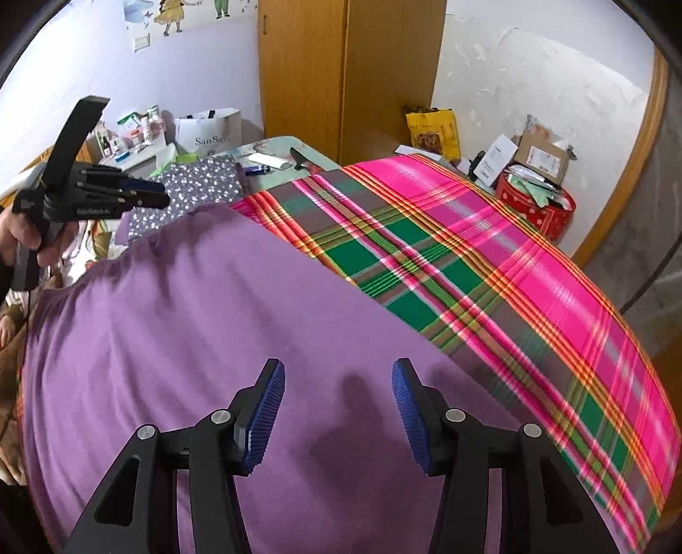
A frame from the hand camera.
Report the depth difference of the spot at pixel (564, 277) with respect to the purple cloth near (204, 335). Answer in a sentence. The camera's distance to the spot at pixel (564, 277) is greater than its distance to the purple cloth near (204, 335) by 7.7 cm.
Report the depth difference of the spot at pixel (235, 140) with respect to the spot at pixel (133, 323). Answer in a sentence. The camera's distance to the spot at pixel (235, 140) is greater than its distance to the spot at pixel (133, 323) by 107.7 cm.
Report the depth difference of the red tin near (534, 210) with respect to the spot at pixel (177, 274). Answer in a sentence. The camera's distance to the red tin near (534, 210) is greater than its distance to the spot at pixel (177, 274) by 49.0 cm.
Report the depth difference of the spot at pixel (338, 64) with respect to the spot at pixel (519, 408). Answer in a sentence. The camera's distance to the spot at pixel (338, 64) is greater than its distance to the spot at pixel (519, 408) by 59.1 cm.
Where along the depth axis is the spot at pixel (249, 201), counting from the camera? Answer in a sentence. The range from the camera to the spot at pixel (249, 201) is 30.7 cm.
